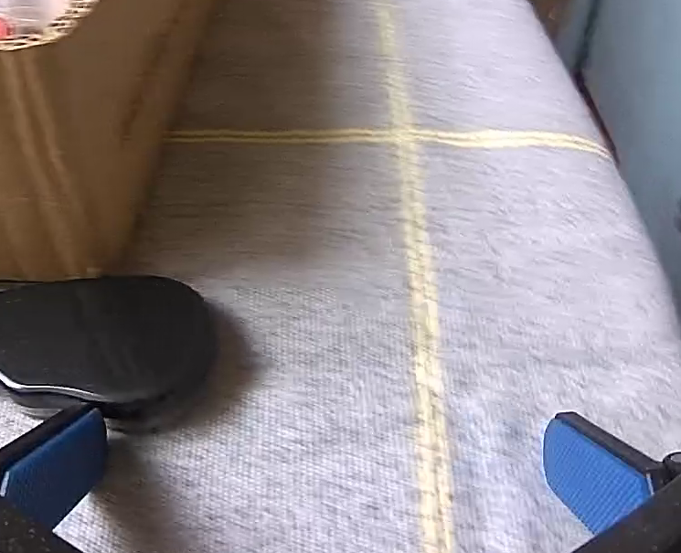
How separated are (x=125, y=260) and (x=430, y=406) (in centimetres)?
9.3

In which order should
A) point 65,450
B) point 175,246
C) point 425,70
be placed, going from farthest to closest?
point 425,70 → point 175,246 → point 65,450

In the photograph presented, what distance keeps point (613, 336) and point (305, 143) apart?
11.9cm

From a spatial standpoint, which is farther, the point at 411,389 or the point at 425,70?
the point at 425,70

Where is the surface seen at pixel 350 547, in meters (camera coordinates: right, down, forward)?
(0.002, 0.057, 0.136)

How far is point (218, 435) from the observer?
15.3 cm

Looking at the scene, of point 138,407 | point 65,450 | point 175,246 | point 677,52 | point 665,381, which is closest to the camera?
point 65,450

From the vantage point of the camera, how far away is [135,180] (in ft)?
0.601

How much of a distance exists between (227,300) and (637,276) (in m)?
0.121

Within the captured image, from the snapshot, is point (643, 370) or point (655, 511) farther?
point (643, 370)

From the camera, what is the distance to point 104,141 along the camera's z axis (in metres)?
0.156

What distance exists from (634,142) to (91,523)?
858mm

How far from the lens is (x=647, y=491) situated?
0.307 ft

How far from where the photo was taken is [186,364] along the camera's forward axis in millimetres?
153

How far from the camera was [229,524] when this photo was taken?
138 mm

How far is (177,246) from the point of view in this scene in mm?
193

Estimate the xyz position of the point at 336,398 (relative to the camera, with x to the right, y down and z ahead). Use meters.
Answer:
(-0.001, 0.029, 0.161)

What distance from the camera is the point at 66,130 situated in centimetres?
13.8

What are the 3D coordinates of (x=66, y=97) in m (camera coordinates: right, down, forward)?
(-0.058, -0.038, 0.133)

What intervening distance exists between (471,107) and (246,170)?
0.091 m

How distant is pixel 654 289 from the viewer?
0.189 m

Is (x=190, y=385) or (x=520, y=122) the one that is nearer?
(x=190, y=385)

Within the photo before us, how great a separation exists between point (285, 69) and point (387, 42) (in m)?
0.049
